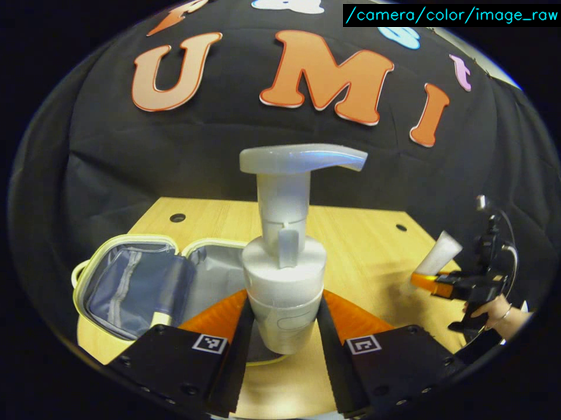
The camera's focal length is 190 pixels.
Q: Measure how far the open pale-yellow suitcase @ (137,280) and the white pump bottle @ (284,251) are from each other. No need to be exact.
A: 0.40 meters
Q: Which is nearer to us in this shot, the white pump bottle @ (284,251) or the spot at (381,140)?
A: the white pump bottle @ (284,251)
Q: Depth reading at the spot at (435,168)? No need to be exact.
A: 0.62 meters
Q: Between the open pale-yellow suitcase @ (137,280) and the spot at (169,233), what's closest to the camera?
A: the open pale-yellow suitcase @ (137,280)
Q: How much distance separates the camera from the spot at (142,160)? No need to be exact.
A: 0.54 meters
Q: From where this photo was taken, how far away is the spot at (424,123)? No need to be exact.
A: 0.48 meters
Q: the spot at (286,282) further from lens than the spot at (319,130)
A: no
